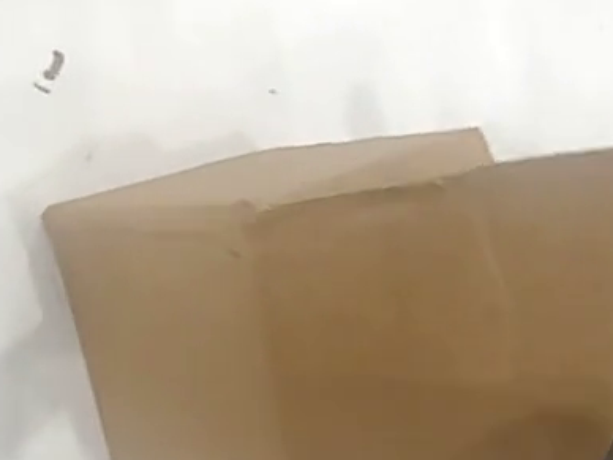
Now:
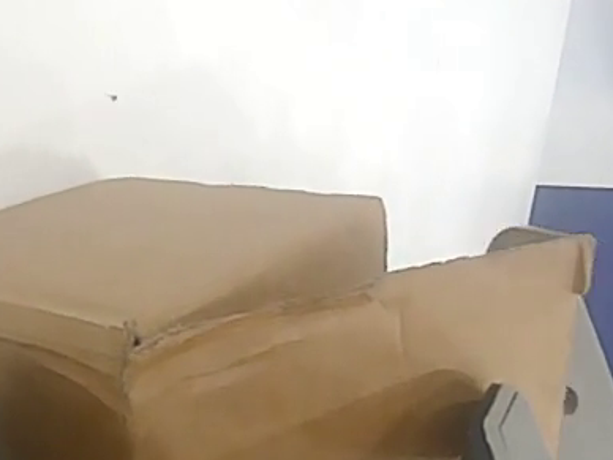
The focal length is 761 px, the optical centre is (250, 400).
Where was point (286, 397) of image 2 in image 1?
[381, 272]
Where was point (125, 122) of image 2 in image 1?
[286, 108]
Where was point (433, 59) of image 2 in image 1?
[597, 23]
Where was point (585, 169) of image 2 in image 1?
out of view
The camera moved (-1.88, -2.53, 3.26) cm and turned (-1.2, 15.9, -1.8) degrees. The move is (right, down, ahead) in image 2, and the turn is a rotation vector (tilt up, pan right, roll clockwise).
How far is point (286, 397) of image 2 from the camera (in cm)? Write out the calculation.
Same point in image 1: (381, 272)
Lens distortion: small
Corrected for the turn = (381, 272) rotated by (1.2, -15.9, 1.8) degrees = (173, 258)
Parallax in y = 258 - 397 = -139 px
Pixels from centre = 258 - 400 = -142 px
Depth = (focal length * move down - pixels from centre * move ahead) / parallax = (761 * (-2.53) - (-142) * 3.26) / (-139) = (-1925.33 - (-462.92)) / (-139) = -1462.41 / (-139) = 10.5 cm
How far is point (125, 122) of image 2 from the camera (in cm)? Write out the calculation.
Same point in image 1: (286, 108)
Lens distortion: small
Corrected for the turn = (286, 108) rotated by (1.2, -15.9, 1.8) degrees = (81, 80)
Parallax in x = 81 - 125 = -44 px
Pixels from centre = 81 - 250 = -169 px
Depth = (focal length * move right - pixels from centre * move ahead) / parallax = (761 * (-1.88) - (-169) * 3.26) / (-44) = (-1430.68 - (-550.94)) / (-44) = -879.74 / (-44) = 20.0 cm
